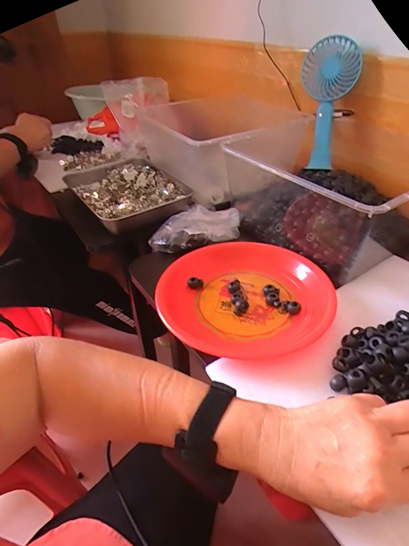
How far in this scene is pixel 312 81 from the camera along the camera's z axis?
0.601 m

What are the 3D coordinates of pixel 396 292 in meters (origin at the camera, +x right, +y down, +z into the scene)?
(0.268, 0.028, 0.456)

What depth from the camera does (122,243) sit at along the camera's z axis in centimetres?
60.0

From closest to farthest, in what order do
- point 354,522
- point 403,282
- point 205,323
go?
point 354,522
point 205,323
point 403,282

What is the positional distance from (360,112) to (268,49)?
25.1 cm

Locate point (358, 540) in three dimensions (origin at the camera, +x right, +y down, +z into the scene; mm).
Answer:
(118, 204, 248)

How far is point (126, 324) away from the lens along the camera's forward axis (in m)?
1.059

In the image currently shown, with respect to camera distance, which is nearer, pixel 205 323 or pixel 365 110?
pixel 205 323

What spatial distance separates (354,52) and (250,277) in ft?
1.457

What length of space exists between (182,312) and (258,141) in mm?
437

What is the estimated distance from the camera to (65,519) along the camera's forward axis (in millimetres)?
405

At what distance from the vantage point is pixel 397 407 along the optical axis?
25.0cm

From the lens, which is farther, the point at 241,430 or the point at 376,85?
the point at 376,85

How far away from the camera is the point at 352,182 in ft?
1.883

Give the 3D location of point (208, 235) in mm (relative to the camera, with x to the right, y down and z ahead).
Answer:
(6, -64, 553)

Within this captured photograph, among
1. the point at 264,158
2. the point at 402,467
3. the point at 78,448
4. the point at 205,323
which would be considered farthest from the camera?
the point at 78,448

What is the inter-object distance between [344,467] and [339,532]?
7.0 cm

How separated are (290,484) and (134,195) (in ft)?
1.931

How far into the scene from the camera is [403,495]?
216 mm

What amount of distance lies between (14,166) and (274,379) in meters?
0.669

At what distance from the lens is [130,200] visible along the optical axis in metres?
0.670

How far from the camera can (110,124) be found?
0.843m

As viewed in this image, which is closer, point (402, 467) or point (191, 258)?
point (402, 467)
